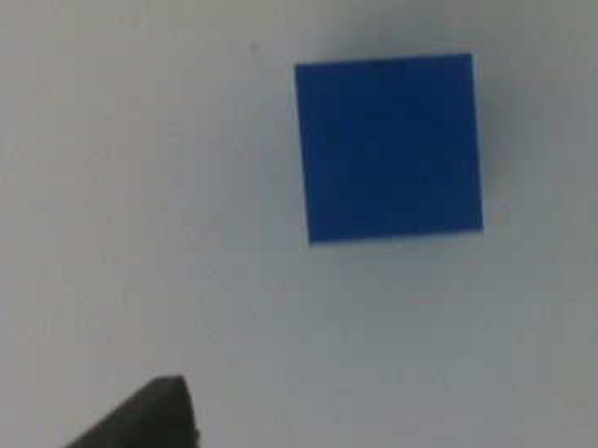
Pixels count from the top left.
Operator: How wide is the blue cube, for grasping purposes? No need to be exact.
Robot: 49mm
Operator: For this image, determine the depth of the blue cube. No need to be exact.
Robot: 208mm
